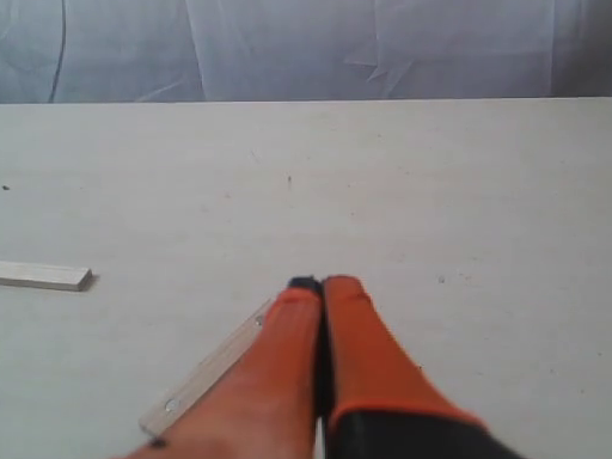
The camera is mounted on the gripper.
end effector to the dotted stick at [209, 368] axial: 19 centimetres
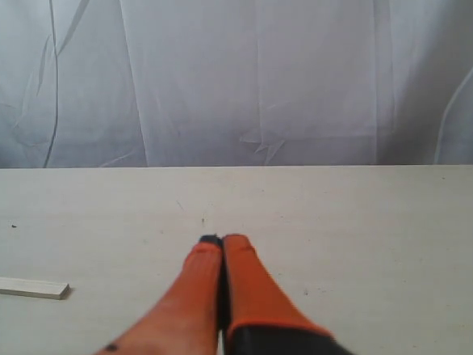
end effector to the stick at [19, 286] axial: 27 centimetres
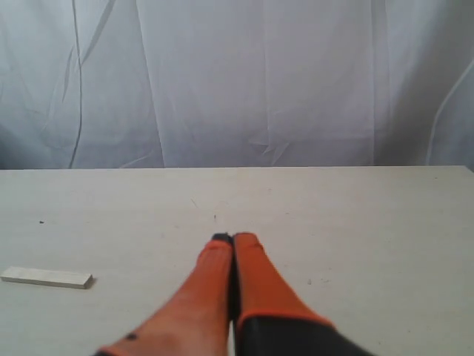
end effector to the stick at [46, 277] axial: 27 centimetres
